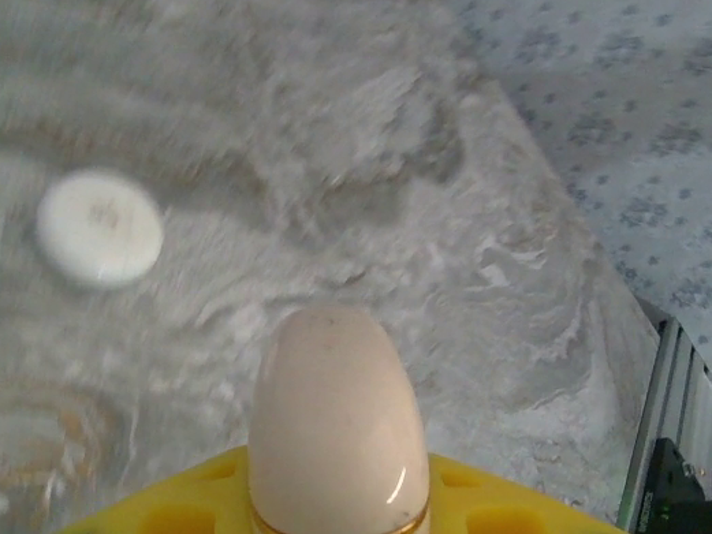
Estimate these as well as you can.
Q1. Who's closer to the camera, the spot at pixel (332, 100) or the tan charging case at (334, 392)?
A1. I'd say the tan charging case at (334, 392).

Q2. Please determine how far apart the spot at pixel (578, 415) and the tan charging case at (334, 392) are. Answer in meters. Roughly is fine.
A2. Somewhere around 0.42 m.

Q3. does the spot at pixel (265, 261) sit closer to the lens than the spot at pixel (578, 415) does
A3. Yes.

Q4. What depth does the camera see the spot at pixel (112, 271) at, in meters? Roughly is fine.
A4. I'd estimate 0.21 m.

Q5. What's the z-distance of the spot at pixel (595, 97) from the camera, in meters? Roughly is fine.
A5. The depth is 0.62 m.

